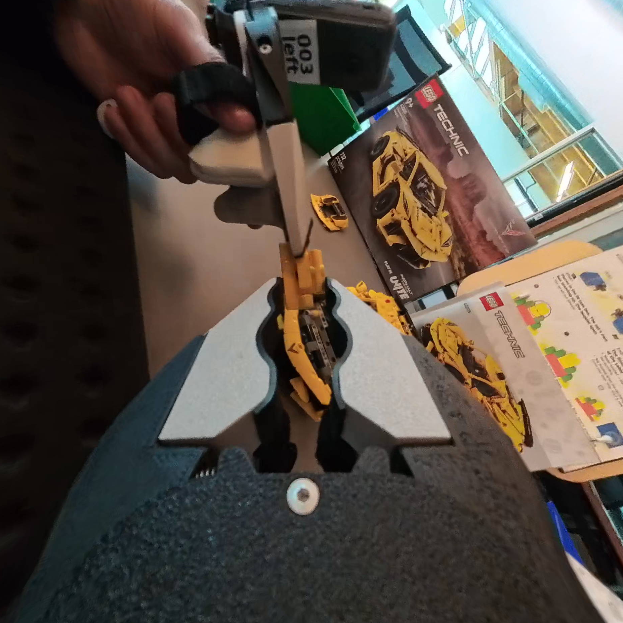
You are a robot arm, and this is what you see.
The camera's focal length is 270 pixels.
Query: camera to the surface at 198,93 distance pls
Report lengths in centimeters. A rough figure will do. Format: JSON
Result: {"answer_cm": 13}
Query: camera to the surface at 576,131 distance pls
Report lengths in centimeters. A rough figure will do. Format: JSON
Result: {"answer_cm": 316}
Query: camera to the surface at 586,166 distance pls
Report lengths in centimeters. A rough figure will do. Format: JSON
Result: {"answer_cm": 322}
Query: camera to the surface at 524,126 distance pls
Report lengths in centimeters. A rough figure will do. Format: JSON
Result: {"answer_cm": 370}
Query: camera to the surface at 158,271 distance pls
Report lengths in centimeters. A rough figure will do. Format: JSON
Result: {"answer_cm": 19}
